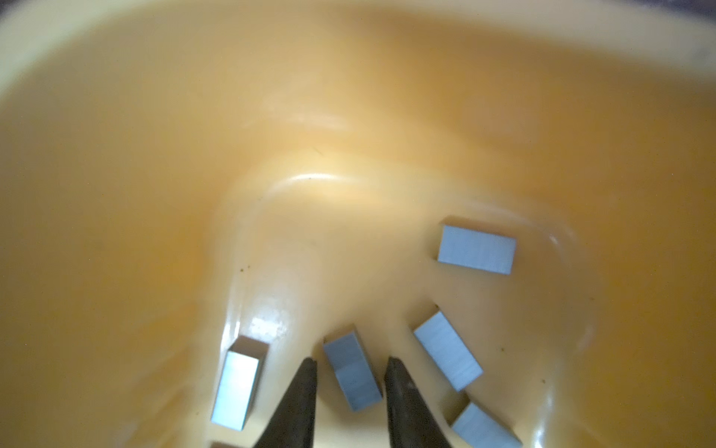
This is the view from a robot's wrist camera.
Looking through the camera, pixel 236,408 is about 0.09 m away.
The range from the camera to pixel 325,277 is 0.09 m.
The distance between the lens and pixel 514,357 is 0.10 m.
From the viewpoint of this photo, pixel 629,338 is 0.08 m away.
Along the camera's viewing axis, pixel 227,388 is 0.09 m out.
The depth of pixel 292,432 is 0.06 m.
